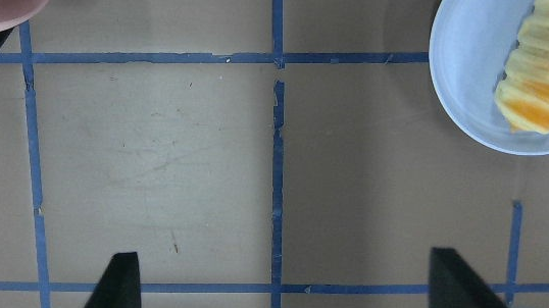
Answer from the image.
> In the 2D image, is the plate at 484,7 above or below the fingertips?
Above.
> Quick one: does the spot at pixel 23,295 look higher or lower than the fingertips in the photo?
Lower.
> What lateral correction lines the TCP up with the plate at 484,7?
Right 208 mm.
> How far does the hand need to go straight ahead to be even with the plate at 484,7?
~294 mm.
